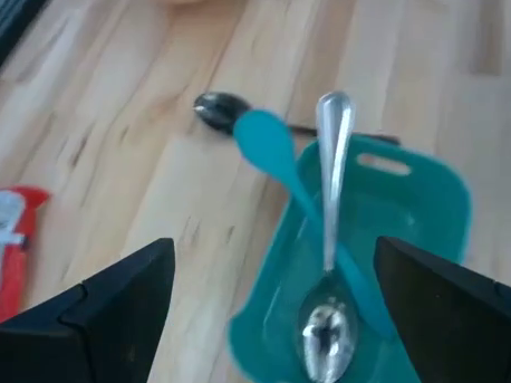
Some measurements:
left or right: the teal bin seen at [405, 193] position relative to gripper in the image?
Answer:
right
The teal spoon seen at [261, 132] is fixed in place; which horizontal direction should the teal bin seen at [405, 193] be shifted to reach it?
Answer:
left
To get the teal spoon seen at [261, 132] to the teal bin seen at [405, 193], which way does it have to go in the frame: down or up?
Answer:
down
